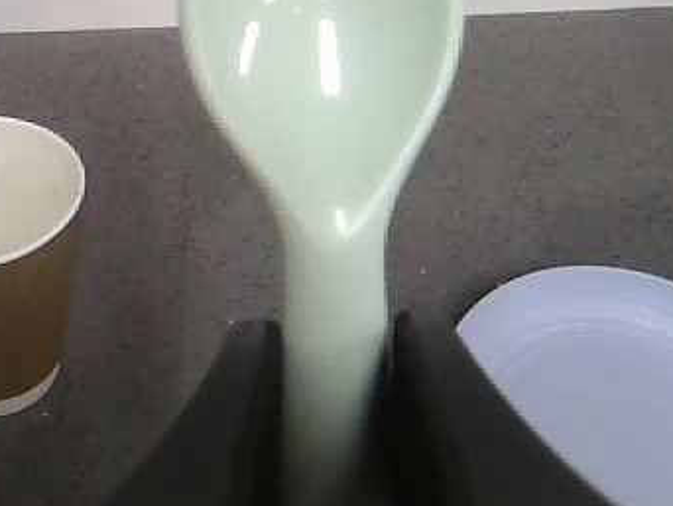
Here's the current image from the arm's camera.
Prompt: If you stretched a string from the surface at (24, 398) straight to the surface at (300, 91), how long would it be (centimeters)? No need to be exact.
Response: I get 40 cm.

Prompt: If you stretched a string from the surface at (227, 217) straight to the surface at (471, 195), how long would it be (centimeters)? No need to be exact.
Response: I get 16 cm.

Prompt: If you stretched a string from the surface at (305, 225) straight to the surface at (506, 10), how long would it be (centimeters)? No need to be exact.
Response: I get 72 cm.

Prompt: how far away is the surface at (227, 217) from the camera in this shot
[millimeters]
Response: Roughly 593 mm from the viewpoint.

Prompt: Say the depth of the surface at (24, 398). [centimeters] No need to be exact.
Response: 48 cm from the camera.

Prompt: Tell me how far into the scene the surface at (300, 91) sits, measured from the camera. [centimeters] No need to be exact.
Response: About 12 cm.

